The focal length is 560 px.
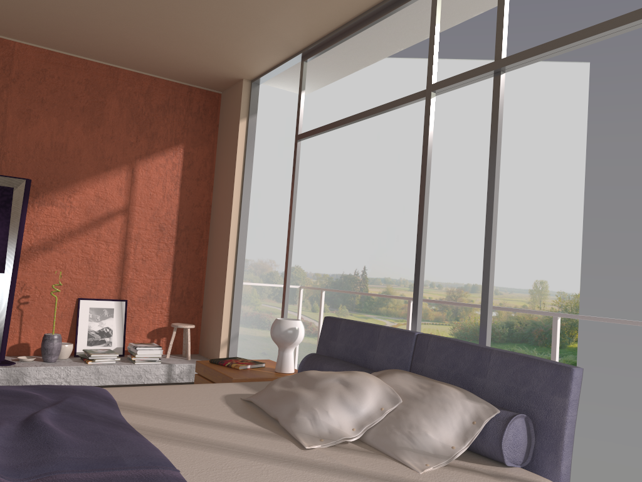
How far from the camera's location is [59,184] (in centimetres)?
530

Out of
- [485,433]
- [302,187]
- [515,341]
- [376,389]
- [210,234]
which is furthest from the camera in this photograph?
[302,187]

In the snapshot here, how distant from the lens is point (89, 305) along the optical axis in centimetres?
540

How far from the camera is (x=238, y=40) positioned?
4764mm

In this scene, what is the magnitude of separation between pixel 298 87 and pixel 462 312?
57.1ft

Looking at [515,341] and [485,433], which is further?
[515,341]

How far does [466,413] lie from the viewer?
6.82 ft

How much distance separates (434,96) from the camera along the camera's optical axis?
135 inches

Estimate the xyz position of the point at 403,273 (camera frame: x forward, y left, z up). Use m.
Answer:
(22.08, -3.27, -1.31)

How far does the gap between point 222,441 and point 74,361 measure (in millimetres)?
3530

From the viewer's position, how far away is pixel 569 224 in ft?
70.3

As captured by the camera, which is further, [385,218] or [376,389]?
[385,218]

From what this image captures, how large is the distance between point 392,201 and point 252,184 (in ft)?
19.0

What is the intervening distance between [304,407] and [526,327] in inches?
821

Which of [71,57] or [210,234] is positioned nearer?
[71,57]

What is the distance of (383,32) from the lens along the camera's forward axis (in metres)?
4.41

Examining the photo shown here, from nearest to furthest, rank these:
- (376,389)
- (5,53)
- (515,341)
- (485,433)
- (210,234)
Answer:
(485,433) < (376,389) < (5,53) < (210,234) < (515,341)

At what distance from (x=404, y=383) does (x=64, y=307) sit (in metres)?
4.06

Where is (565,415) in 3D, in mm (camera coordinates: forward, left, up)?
(1981, -872, -622)

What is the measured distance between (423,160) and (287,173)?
19.8 meters

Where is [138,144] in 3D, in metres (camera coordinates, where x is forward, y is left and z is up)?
(5.70, 1.87, 0.99)

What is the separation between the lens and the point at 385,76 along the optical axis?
22766 millimetres

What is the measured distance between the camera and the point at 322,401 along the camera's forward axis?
2.24m
